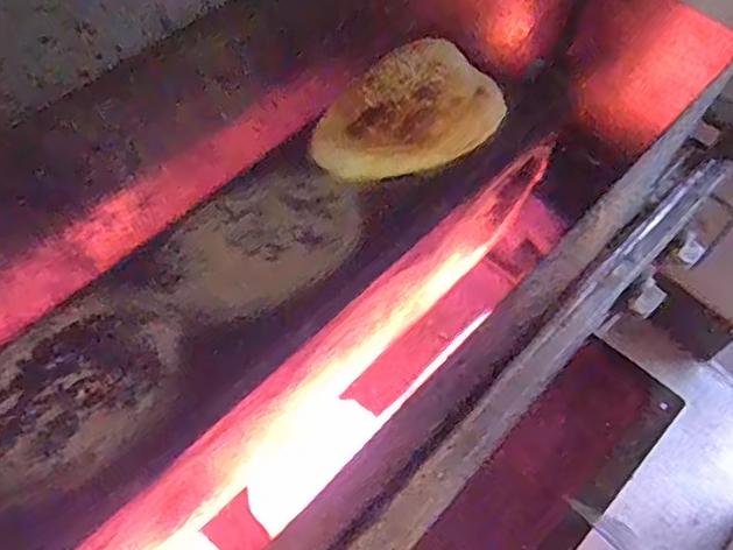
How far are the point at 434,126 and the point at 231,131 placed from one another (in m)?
0.164

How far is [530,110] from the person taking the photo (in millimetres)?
664

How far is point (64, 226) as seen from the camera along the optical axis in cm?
48.8

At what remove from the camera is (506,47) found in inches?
25.24

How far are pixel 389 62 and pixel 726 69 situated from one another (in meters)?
0.260

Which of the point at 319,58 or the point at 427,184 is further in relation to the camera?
the point at 319,58

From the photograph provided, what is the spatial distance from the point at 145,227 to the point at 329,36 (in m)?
0.208

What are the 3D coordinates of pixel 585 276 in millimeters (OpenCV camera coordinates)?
(194, 2, 596)

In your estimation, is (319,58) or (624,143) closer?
(319,58)

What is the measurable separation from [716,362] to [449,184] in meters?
1.088

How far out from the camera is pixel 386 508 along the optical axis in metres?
0.495

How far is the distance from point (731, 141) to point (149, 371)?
61.1 centimetres

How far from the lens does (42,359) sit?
431 mm

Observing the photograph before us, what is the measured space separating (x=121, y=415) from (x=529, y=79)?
0.477m

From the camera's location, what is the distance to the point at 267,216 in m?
0.484

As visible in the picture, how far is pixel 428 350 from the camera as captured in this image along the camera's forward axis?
2.322ft

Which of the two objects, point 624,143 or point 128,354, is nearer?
point 128,354

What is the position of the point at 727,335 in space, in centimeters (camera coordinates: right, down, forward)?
(69.7, 11.6, 130.1)

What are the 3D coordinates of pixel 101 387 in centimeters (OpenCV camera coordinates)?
(-15.5, 6.6, 39.5)

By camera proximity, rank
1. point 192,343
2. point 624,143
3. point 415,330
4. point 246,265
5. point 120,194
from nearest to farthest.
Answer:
point 192,343, point 246,265, point 120,194, point 624,143, point 415,330

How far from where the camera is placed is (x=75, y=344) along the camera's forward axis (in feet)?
1.424

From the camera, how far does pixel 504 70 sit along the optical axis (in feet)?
2.171

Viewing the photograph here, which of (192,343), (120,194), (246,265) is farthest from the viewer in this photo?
(120,194)
